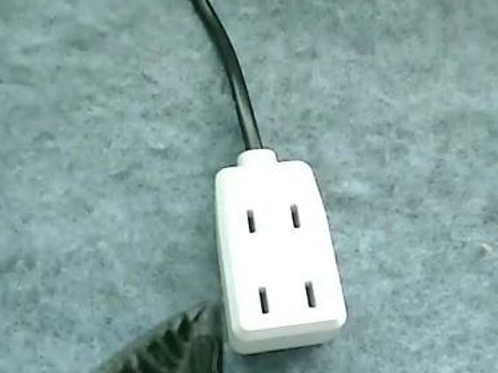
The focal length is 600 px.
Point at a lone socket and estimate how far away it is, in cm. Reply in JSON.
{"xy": [276, 257], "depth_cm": 15.6}
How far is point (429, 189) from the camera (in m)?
0.19
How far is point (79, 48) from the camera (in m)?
0.21
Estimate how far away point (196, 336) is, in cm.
11.3
